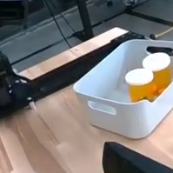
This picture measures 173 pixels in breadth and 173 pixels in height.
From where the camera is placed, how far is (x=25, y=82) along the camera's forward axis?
0.70 m

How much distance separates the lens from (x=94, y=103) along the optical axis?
0.50m

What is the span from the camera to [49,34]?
11.181 feet

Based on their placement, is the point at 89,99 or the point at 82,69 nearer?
the point at 89,99

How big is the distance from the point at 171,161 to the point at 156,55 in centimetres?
20.7

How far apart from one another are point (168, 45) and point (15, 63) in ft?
8.37

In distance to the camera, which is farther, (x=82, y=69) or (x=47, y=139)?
(x=82, y=69)

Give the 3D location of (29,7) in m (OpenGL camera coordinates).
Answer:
(-0.199, 0.278, -0.990)

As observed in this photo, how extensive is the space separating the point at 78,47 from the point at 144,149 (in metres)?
0.45

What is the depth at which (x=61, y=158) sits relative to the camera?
49.0 cm

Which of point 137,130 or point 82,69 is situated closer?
point 137,130

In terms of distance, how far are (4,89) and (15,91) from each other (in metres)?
0.03

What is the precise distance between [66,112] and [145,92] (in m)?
0.17

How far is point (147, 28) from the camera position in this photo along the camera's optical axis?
289.9cm

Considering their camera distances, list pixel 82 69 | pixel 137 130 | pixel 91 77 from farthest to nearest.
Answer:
1. pixel 82 69
2. pixel 91 77
3. pixel 137 130

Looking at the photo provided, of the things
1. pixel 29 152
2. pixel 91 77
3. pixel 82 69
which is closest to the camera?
pixel 29 152

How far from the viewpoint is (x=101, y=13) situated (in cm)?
354.1

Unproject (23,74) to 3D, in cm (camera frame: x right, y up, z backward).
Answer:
(-18.2, 3.6, -79.6)

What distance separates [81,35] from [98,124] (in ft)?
8.76

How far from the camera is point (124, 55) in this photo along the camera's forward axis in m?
0.64

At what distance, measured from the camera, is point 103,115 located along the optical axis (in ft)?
1.65

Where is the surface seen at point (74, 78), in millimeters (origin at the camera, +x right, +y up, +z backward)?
(-32, 18, -696)

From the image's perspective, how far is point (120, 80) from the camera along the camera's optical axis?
2.067ft
